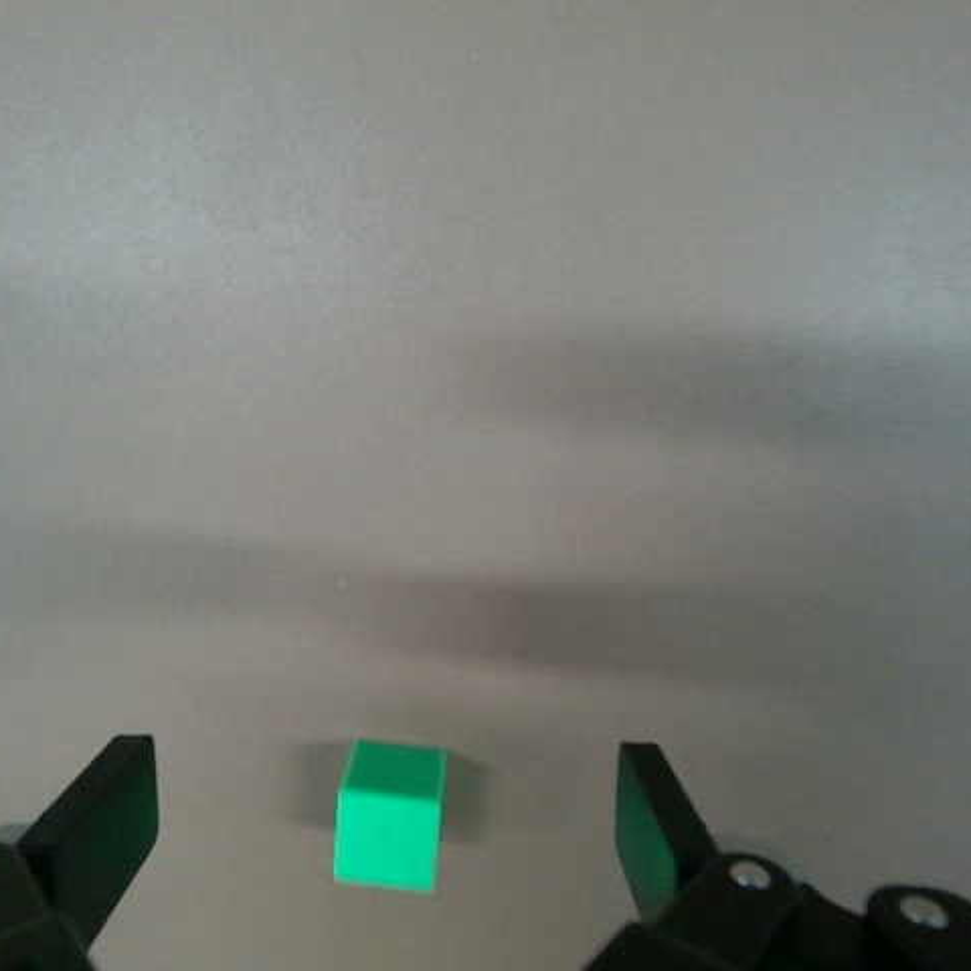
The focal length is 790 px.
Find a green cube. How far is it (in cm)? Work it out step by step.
Location: (391, 812)
Endpoints: (337, 810), (442, 820)
Size in pixels = √((442 - 337)² + (820 - 810)²) = 105 px
True size ≈ 3.6 cm
Distance from the camera = focal length × true size / size in pixels = 790 × 3.6 / 105 = 27.1 cm
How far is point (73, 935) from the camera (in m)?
0.09
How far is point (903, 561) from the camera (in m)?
0.27
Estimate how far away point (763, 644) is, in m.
0.28
